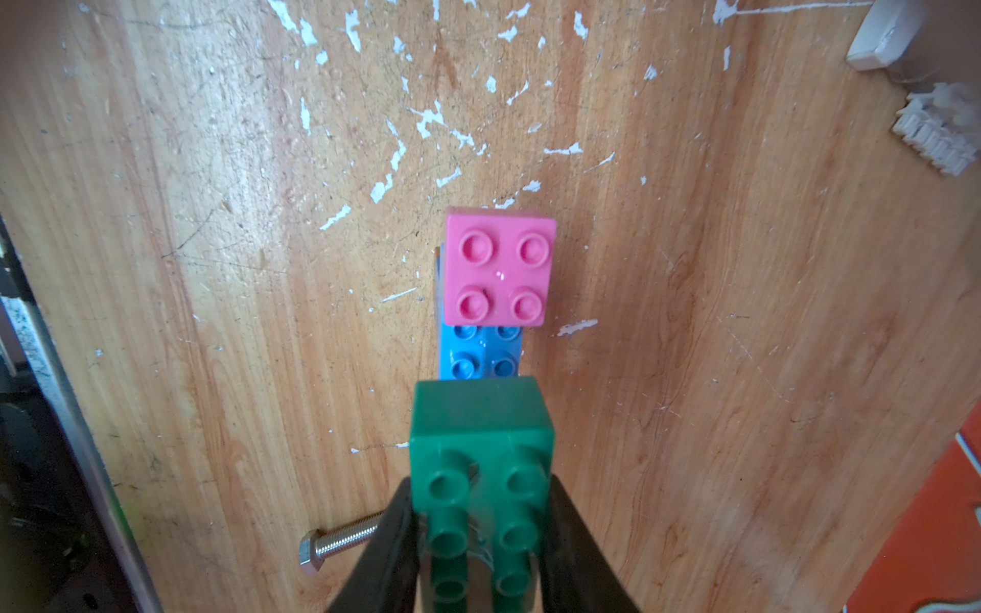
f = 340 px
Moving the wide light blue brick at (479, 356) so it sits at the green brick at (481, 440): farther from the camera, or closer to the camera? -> closer
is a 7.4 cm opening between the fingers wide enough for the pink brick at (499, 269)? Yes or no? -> yes
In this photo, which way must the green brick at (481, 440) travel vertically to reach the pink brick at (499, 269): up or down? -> up
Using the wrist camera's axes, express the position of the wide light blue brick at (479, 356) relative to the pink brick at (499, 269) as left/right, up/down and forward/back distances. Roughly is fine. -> left: 1 cm / down: 3 cm / forward: 3 cm
